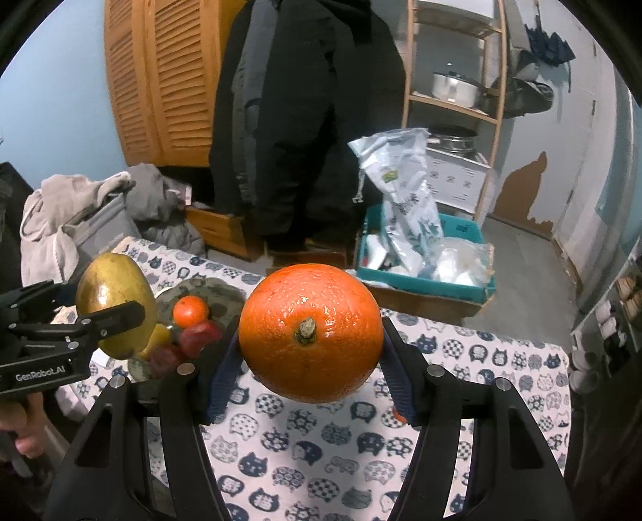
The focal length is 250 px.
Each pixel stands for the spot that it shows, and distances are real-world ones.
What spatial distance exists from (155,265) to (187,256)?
9.4cm

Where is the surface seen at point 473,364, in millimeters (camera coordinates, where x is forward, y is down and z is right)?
(327, 180, 278)

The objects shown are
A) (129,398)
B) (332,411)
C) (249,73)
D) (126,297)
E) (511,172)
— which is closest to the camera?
(129,398)

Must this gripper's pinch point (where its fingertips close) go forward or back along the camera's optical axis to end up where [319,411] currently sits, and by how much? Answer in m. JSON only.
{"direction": "forward", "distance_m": 0.172}

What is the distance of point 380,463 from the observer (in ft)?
0.795

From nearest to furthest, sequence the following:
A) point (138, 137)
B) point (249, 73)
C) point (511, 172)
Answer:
point (249, 73) → point (138, 137) → point (511, 172)

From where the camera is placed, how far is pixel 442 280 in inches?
20.03

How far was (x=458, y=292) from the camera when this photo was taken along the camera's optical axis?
1.605ft

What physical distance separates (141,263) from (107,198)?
33.4cm

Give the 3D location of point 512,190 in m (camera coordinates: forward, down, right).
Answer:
(1.150, -0.442, 1.302)

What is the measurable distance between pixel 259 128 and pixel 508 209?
63.63 inches

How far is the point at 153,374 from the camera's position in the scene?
28.6 cm

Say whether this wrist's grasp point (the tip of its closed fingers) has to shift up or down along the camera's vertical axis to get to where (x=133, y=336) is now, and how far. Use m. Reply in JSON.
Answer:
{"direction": "down", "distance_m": 0.019}

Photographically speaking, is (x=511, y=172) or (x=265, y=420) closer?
(x=265, y=420)

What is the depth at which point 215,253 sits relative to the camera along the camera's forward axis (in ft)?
3.557

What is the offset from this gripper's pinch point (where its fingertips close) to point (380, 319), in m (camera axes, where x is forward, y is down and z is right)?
(-0.034, -0.012, 0.027)

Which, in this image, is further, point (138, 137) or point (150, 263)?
point (138, 137)

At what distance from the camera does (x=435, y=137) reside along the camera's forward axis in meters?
0.667

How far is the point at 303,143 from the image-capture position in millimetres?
521

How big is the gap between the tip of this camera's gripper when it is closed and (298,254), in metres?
0.755

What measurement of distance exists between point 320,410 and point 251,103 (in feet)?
2.108

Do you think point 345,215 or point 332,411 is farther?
point 345,215

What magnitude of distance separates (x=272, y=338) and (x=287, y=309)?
0.038 feet

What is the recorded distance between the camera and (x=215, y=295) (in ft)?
1.502

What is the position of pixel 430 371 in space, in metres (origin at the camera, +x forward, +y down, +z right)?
(0.070, 0.038, 0.040)

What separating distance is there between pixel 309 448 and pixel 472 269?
50.8 cm

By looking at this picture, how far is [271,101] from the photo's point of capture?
477 mm
